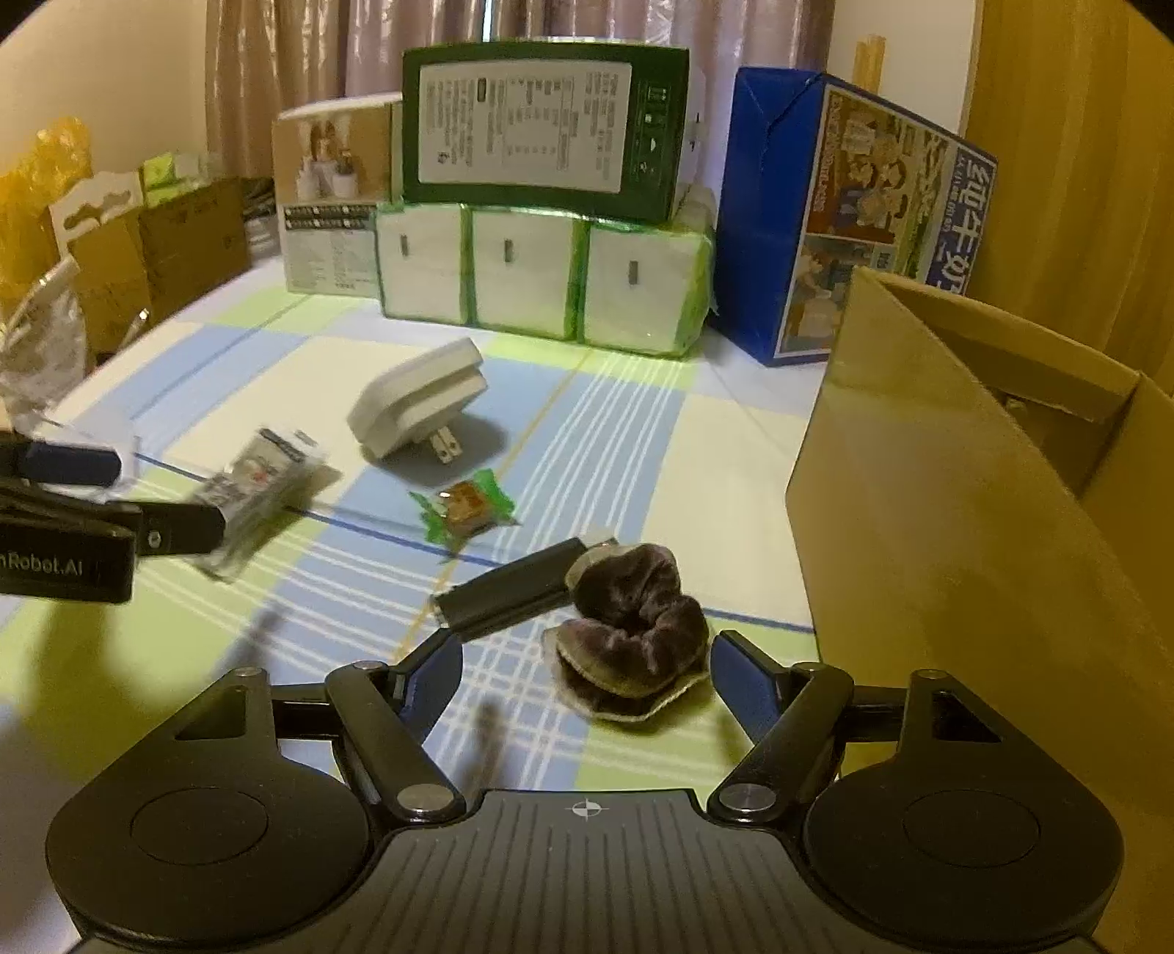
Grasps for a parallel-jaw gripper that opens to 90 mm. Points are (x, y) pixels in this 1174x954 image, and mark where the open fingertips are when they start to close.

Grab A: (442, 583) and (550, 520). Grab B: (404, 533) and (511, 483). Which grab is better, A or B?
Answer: B

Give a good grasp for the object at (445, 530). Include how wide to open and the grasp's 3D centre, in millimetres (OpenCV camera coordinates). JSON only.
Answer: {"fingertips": [[417, 537], [508, 489]], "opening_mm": 51, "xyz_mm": [-55, 2, 248]}

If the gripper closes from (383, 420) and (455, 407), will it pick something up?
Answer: No

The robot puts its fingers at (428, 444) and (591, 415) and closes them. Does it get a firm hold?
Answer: No

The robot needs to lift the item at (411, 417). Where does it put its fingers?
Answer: [[332, 427], [505, 401]]

